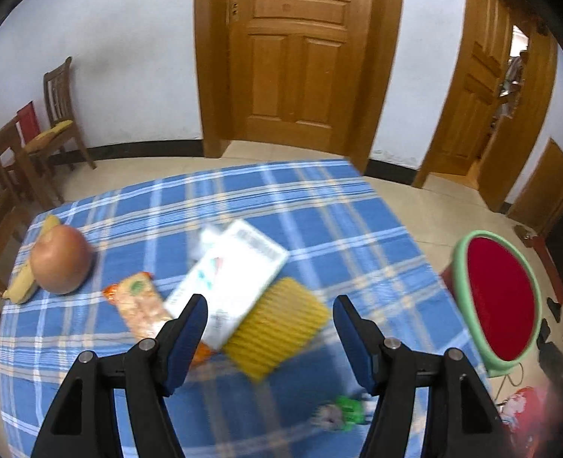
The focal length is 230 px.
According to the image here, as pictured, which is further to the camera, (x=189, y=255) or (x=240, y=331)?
(x=189, y=255)

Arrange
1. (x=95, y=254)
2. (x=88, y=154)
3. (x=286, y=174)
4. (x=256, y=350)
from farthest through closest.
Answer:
(x=88, y=154) > (x=286, y=174) > (x=95, y=254) > (x=256, y=350)

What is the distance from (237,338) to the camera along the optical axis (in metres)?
0.153

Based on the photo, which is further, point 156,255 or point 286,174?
point 286,174

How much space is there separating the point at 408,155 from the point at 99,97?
1991 mm

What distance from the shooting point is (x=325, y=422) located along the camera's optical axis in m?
0.111

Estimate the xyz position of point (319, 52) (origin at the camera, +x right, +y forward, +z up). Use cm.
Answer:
(22.2, 99.7, 98.1)

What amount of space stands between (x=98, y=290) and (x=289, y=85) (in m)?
1.375

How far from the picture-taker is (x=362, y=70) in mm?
1021

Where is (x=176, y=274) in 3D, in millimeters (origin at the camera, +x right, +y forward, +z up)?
(-97, 195, -42)

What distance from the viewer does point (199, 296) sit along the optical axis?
10.5 centimetres

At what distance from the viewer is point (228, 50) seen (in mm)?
1021

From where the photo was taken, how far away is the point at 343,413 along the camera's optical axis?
112 millimetres

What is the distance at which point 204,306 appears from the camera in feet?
0.351

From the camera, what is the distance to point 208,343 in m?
0.132

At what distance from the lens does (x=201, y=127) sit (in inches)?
47.01

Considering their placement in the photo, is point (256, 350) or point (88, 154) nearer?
point (256, 350)

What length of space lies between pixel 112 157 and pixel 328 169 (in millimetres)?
1735

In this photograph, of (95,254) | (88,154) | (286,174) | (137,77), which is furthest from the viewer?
(88,154)

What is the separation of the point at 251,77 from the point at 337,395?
1.466m

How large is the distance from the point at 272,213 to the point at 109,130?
64.27 inches

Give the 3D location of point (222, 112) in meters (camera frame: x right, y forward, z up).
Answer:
(-0.345, 1.235, 0.703)

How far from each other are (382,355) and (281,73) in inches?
55.88
